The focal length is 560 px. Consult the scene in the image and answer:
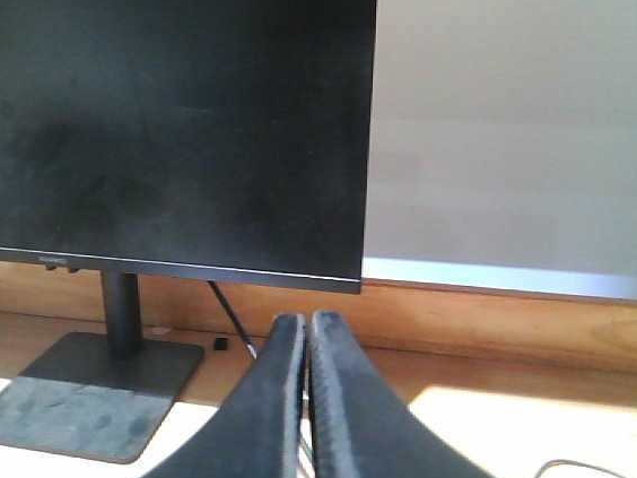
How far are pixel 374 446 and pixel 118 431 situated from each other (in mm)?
508

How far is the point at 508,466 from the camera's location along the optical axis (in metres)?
0.504

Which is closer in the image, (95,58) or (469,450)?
(95,58)

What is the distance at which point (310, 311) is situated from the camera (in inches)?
26.18

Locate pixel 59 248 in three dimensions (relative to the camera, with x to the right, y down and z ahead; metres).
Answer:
(-0.222, 0.007, 0.482)

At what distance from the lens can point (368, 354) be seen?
25.86 inches

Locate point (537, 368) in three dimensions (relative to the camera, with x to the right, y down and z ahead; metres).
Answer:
(0.241, 0.143, 0.638)

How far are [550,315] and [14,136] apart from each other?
1.823 feet

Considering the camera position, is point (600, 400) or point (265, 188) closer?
point (265, 188)

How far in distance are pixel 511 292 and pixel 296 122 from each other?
342mm

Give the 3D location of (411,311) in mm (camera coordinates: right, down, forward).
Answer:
(106, 82, 648)

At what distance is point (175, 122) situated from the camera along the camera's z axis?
0.431m

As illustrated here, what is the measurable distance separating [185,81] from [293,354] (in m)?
0.363

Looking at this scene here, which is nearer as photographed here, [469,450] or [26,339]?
[469,450]

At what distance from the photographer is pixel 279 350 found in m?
0.101

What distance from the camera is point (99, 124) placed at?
0.442 m

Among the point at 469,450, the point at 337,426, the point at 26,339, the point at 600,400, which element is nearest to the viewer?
the point at 337,426

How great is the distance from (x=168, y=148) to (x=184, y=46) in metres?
0.079

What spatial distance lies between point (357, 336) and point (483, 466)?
0.685 ft

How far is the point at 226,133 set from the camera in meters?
0.428

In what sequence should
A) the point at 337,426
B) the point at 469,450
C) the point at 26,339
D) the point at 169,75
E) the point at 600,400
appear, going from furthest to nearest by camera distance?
the point at 26,339, the point at 600,400, the point at 469,450, the point at 169,75, the point at 337,426

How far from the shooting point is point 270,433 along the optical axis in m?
0.073

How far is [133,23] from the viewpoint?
0.412m
